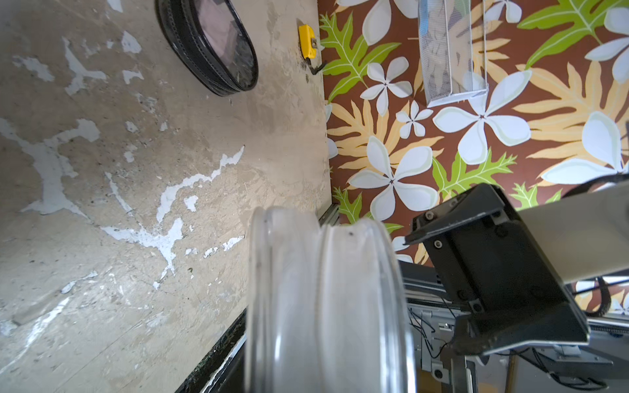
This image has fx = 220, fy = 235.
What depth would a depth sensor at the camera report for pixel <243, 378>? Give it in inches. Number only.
3.2
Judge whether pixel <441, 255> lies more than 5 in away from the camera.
yep
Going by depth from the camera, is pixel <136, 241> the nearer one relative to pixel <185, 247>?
yep
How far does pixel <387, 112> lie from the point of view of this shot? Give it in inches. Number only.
26.3
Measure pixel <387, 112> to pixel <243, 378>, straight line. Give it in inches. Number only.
27.7
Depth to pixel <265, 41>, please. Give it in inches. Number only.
13.8
